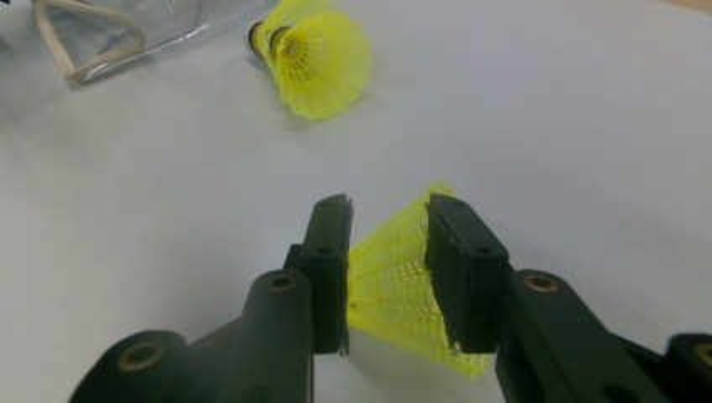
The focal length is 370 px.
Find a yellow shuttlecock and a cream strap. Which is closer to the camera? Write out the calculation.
Yellow shuttlecock: at (309, 42), depth: about 24.8 cm
Cream strap: at (73, 71), depth: about 29.4 cm
Comparison: 24.8 < 29.4
Closer to the camera: yellow shuttlecock
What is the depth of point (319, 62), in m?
0.26
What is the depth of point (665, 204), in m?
0.18
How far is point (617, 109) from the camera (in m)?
0.22
